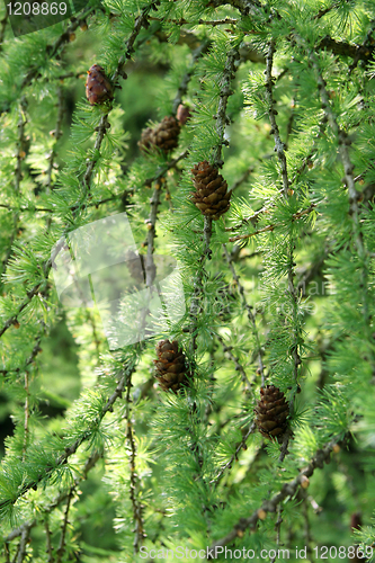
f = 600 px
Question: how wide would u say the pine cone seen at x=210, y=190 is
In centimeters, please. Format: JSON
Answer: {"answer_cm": 1.9}

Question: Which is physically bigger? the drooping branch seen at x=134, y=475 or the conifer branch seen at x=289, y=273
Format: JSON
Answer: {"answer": "conifer branch"}

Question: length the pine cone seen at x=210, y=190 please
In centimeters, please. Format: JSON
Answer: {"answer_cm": 3.0}

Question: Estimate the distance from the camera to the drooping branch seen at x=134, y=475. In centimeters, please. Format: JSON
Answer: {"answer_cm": 38.9}

